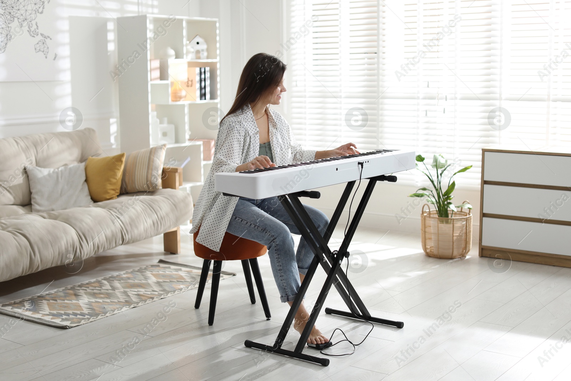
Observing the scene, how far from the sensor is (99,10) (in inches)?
179

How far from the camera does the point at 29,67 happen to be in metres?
4.07

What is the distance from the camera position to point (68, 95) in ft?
14.3

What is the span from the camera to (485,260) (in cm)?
391

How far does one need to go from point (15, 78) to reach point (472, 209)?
332 centimetres

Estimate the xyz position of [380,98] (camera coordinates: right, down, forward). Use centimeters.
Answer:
(77, -74, 484)

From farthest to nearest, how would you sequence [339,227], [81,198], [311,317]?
[339,227]
[81,198]
[311,317]

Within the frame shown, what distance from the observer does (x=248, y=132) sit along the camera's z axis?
2660 mm

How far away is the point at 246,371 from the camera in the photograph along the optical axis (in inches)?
90.2

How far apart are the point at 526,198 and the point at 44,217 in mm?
2925

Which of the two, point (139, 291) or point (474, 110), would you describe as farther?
point (474, 110)

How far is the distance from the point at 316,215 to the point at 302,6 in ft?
9.75

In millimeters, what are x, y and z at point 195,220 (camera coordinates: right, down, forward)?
(-407, 138, 2721)

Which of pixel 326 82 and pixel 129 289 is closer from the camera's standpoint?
pixel 129 289

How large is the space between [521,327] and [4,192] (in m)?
2.97

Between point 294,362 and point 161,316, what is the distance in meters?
0.84

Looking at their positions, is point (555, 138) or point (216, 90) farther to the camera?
point (216, 90)

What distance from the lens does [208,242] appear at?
2627 mm

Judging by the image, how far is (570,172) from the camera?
364 cm

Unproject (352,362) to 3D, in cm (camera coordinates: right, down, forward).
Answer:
(26, 68, 236)

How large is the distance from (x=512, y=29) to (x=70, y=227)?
320 cm

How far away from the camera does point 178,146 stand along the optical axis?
502 centimetres

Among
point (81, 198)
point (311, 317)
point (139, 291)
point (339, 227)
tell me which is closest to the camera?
point (311, 317)
